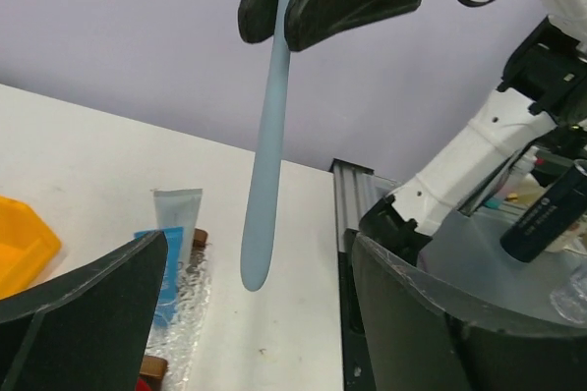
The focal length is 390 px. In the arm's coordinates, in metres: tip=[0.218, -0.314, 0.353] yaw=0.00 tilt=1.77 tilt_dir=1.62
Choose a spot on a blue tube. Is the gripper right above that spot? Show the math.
Blue tube: pixel (258, 239)
Going straight down, the gripper lands: below the picture
Offset right in the picture ≈ 0.004 m
Offset up in the picture ≈ 0.020 m
Picture right, in the arm's axes = (cos(yaw), sin(yaw)) = (cos(0.00), sin(0.00)) = (1.000, 0.000)
Picture up, in the arm's axes = (-sin(yaw), cos(yaw)) = (0.000, 1.000)
Move = offset right · picture right + offset up · picture up = 0.004 · (1.000, 0.000) + 0.020 · (0.000, 1.000) = (0.004, 0.020) m
Target = tip + move = (0.218, -0.314) + (0.004, 0.020) = (0.222, -0.294) m
Distance to move = √(0.004² + 0.020²) = 0.02040 m
Lined up (within 0.02 m)? 0.02040 ≥ 0.02, so no
